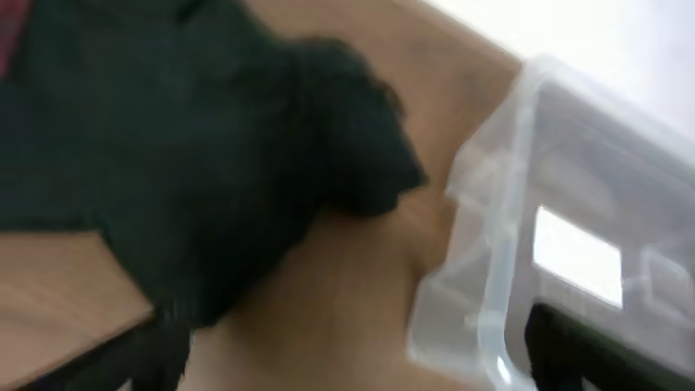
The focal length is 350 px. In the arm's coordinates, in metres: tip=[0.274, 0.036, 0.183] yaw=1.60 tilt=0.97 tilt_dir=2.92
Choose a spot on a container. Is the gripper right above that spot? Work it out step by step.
Container: pixel (572, 178)
Where the gripper would land: (254, 352)
Offset right in the image ~ 0.314 m
Offset up in the image ~ 0.182 m
Image right, in the arm's axes = (cos(yaw), sin(yaw)) = (cos(1.60), sin(1.60)) = (-0.029, 1.000)
Image up, in the arm's axes = (-sin(yaw), cos(yaw)) = (-1.000, -0.029)
Move = offset right * image right + offset up * image up = 0.314 * (-0.029, 1.000) + 0.182 * (-1.000, -0.029) = (-0.191, 0.309) m
Target = tip + move = (0.274, 0.036) + (-0.191, 0.309) = (0.083, 0.345) m
Length of the move = sqrt((-0.191)**2 + 0.309**2) = 0.363 m
Lined up (within 0.02 m)? 0.363 >= 0.02, so no
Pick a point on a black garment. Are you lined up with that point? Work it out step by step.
Black garment: pixel (193, 126)
Where the gripper would land: (254, 352)
Offset right in the image ~ -0.070 m
Offset up in the image ~ 0.144 m
Image right, in the arm's axes = (cos(yaw), sin(yaw)) = (cos(1.60), sin(1.60)) = (-0.029, 1.000)
Image up, in the arm's axes = (-sin(yaw), cos(yaw)) = (-1.000, -0.029)
Move = offset right * image right + offset up * image up = -0.070 * (-0.029, 1.000) + 0.144 * (-1.000, -0.029) = (-0.142, -0.074) m
Target = tip + move = (0.274, 0.036) + (-0.142, -0.074) = (0.132, -0.038) m
Length of the move = sqrt((-0.142)**2 + (-0.074)**2) = 0.160 m
Lined up (within 0.02 m)? 0.160 >= 0.02, so no
